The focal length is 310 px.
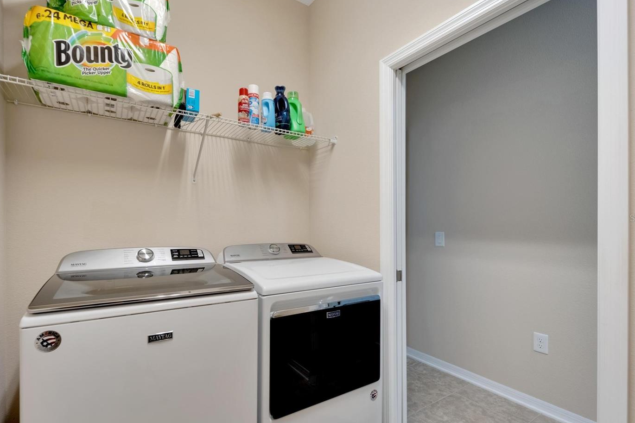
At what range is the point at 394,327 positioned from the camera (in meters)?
1.68

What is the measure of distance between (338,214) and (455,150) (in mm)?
1276

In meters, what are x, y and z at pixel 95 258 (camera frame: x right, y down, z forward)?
(-0.99, 0.21, 1.34)

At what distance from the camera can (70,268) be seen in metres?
1.27

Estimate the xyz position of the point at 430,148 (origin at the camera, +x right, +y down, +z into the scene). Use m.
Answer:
(0.98, -0.55, 2.83)

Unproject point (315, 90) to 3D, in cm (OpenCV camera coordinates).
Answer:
(-2, -87, 228)

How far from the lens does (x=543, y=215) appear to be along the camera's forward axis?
2151 millimetres

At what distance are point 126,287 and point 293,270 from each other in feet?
2.33

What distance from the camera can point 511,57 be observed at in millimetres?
2320

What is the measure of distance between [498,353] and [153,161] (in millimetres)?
2628

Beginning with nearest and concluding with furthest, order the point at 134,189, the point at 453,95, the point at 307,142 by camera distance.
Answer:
the point at 134,189, the point at 307,142, the point at 453,95

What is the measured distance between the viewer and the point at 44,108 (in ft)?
4.59

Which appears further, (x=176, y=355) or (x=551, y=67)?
(x=551, y=67)

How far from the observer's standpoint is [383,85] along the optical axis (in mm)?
1726

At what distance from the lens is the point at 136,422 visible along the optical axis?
3.10ft

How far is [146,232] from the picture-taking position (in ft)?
5.34

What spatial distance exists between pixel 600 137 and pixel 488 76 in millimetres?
1677

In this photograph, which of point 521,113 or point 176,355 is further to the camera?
point 521,113

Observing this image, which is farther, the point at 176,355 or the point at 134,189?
the point at 134,189

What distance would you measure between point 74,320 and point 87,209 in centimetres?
81

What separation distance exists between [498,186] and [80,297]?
255 cm

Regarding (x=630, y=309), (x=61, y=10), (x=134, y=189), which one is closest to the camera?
(x=630, y=309)

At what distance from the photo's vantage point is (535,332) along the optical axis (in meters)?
2.16
